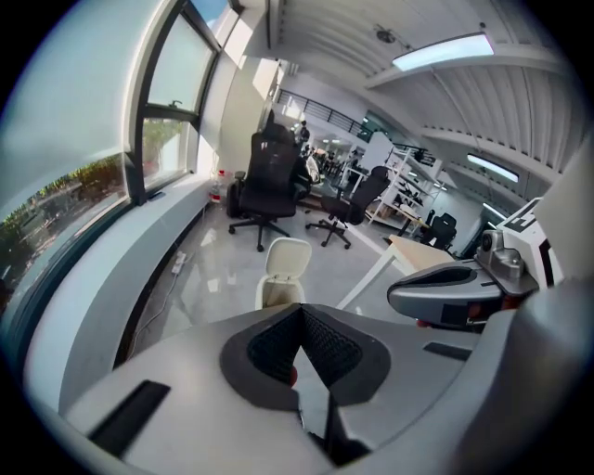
need distance point (357, 202) to the bin at (280, 279)
Give it in m. Return JSON.
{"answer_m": 1.45}
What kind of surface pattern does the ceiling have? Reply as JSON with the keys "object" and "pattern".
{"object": "ceiling", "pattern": "ribbed"}
What's the distance to point (401, 174) from the camera position? Give it in m. Return JSON.
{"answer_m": 2.56}
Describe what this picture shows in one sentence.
A fisheye view from above a gripper shows a bright office or workshop with large windows, black office chairs, a small bin and a light-topped table.
Now find how far point (209, 153) is from point (401, 174). Give it in m. Return JSON.
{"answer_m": 3.57}
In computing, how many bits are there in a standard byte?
Eight bits
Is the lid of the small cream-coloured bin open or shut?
Open
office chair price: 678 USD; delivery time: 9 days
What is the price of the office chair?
The office chair costs 678 USD.
